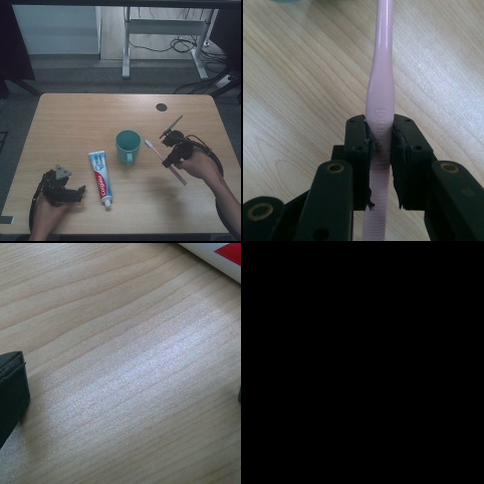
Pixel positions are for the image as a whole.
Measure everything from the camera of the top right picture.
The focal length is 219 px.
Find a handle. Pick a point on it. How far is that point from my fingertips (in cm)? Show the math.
Where the fingertips would meet: pixel (376, 136), depth: about 11.2 cm
Handle: pixel (381, 116), depth: about 9.4 cm
Ahead = object depth - fingertip depth = 9.4 - 11.2 = -1.8 cm
Right of the fingertips: about 0.1 cm
Down from the fingertips: about -1.0 cm
Straight-line distance = sqrt(ahead^2 + right^2 + down^2) = sqrt((-1.8)^2 + 0.1^2 + (-1.0)^2) = 2.1 cm
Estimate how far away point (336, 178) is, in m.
0.066
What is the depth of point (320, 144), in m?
0.193
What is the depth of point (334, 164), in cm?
7.3
